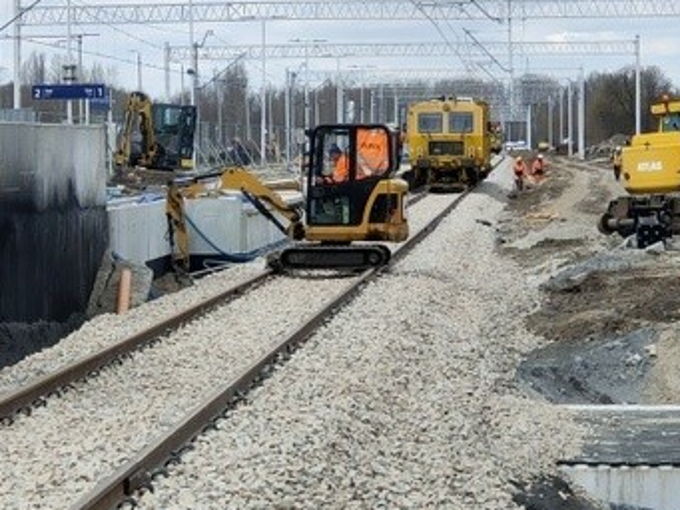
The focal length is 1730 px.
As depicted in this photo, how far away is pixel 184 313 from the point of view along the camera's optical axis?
1996 centimetres

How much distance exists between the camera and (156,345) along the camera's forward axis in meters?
17.8

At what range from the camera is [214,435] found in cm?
1205

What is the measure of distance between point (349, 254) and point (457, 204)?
23.9 metres

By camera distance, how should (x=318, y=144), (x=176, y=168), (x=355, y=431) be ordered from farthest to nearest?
1. (x=176, y=168)
2. (x=318, y=144)
3. (x=355, y=431)

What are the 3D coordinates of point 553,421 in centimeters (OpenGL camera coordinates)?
(171, -133, -1396)

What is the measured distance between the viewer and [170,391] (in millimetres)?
14425

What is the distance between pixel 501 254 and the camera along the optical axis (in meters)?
34.0

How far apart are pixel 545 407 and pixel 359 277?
10492 millimetres

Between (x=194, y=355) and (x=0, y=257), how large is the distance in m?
5.55

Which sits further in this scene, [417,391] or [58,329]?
[58,329]

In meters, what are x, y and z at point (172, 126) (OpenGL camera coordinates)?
(-6.02, 4.62, -61.88)

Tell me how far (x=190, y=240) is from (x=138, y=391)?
16.4 m

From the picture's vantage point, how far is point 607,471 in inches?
484

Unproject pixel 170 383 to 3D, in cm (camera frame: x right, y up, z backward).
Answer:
(-147, -112, -1498)

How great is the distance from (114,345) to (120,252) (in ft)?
34.1

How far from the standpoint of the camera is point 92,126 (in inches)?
1013

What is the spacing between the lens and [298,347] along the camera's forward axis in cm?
1710

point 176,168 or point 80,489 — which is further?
point 176,168

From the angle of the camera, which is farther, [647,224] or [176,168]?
[176,168]

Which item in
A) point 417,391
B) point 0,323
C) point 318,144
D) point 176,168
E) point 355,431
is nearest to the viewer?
point 355,431

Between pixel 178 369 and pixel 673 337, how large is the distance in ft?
17.6

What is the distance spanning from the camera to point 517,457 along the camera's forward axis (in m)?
12.5
